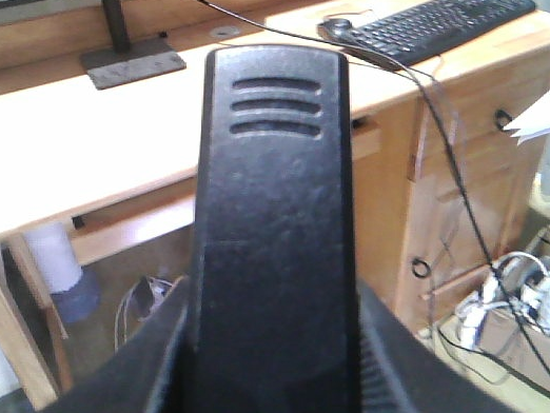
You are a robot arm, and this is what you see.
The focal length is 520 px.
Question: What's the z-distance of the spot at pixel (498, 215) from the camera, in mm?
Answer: Its depth is about 1267 mm.

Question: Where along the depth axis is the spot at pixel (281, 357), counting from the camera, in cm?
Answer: It's roughly 9.4 cm from the lens.

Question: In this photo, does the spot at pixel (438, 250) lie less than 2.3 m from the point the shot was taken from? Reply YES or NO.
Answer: YES.

